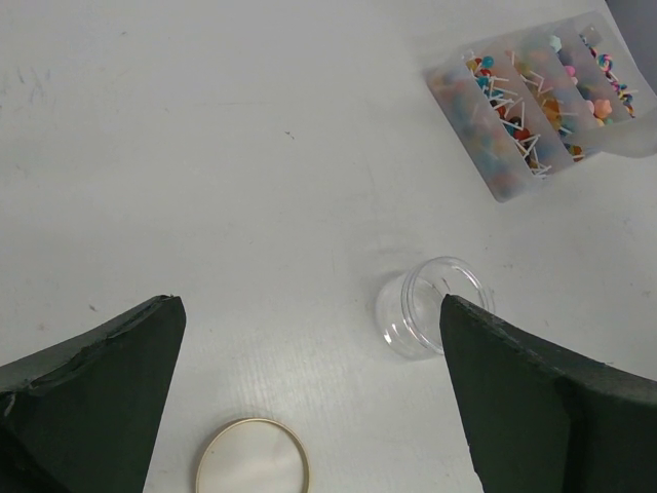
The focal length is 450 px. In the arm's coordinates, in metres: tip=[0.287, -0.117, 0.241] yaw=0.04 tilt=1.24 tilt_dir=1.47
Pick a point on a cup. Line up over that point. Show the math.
Cup: at (412, 295)
Going straight down, the gripper lands at: (205, 362)
Error right in the image ≈ 0.166 m
Error up in the image ≈ 0.060 m
Image right, in the arm's axes = (cos(yaw), sin(yaw)) = (cos(0.04), sin(0.04)) = (0.999, 0.040)
Image up, in the arm's axes = (-sin(yaw), cos(yaw)) = (-0.040, 0.999)
Move = error right · image right + error up · image up = 0.166 · (0.999, 0.040) + 0.060 · (-0.040, 0.999) = (0.163, 0.067) m
New position = tip + move = (0.287, -0.117) + (0.163, 0.067) = (0.450, -0.050) m
Distance to move = √(0.163² + 0.067²) = 0.176 m
Lined up before the move (within 0.02 m)? 0.176 ≥ 0.02, so no
